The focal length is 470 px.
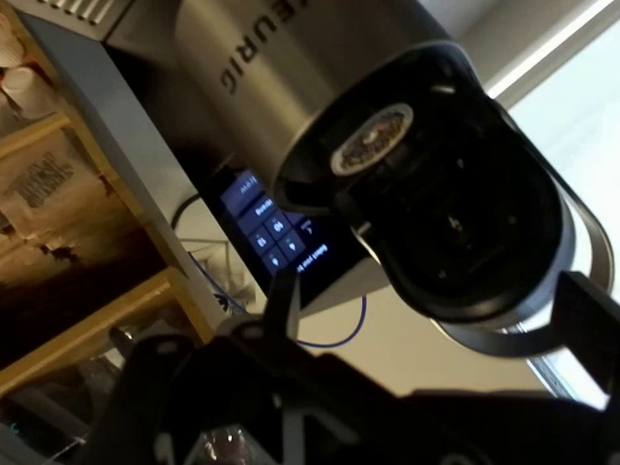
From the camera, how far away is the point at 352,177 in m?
0.25

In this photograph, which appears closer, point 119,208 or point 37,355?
point 37,355

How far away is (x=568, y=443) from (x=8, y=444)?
325 millimetres

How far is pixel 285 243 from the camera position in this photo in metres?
0.33

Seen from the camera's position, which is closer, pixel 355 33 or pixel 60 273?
pixel 355 33

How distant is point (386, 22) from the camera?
19.6cm

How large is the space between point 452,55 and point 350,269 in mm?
150

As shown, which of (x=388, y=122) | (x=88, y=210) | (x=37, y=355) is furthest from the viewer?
(x=88, y=210)

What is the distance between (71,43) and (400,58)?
0.35 meters

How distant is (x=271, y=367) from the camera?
0.10m

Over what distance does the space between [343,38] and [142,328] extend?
0.707 ft

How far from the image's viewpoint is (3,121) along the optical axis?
0.39m

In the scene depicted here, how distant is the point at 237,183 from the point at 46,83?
181 mm

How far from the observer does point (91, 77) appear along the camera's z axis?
1.546 feet

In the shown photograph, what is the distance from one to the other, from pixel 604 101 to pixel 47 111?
871 mm

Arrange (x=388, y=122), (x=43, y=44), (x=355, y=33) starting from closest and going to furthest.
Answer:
(x=355, y=33)
(x=388, y=122)
(x=43, y=44)

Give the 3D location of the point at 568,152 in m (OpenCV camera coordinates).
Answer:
(0.478, -0.148, 0.852)

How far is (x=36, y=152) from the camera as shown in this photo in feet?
1.06

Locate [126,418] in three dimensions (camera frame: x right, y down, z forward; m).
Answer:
(-0.033, 0.034, 0.088)

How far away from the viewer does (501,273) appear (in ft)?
0.75

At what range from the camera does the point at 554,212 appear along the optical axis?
0.719 feet

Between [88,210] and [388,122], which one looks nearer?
[388,122]

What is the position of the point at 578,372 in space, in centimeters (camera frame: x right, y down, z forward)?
(48.1, 25.2, 82.2)
